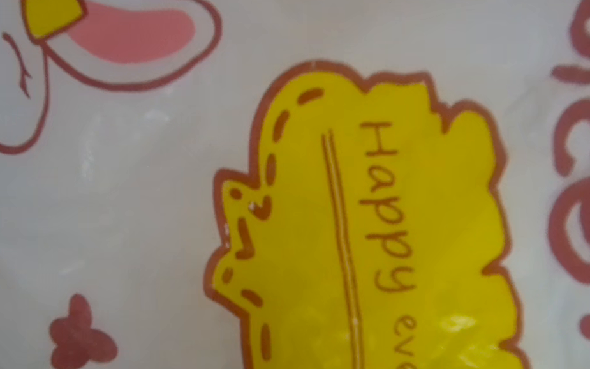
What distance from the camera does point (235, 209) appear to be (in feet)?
0.308

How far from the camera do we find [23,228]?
0.283 ft

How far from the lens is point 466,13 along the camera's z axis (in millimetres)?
108

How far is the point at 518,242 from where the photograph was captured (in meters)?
0.100

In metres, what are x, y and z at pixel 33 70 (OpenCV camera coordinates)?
(-0.060, -0.024, 0.094)

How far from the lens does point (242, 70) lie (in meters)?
0.100

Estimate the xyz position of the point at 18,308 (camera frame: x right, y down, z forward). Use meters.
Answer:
(-0.060, 0.025, 0.083)

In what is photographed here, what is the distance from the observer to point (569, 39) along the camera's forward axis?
10.9 cm

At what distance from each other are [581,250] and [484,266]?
0.069ft

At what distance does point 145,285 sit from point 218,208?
0.074 ft

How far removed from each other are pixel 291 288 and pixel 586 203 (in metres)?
0.065

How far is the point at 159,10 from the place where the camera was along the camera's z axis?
101 mm

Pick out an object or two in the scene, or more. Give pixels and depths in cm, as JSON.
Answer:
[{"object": "flat printed plastic bag", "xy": [93, 192], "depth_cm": 9.1}]

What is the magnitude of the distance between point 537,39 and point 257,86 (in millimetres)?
62

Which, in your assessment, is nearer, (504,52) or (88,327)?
(88,327)

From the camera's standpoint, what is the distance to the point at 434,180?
0.326 ft
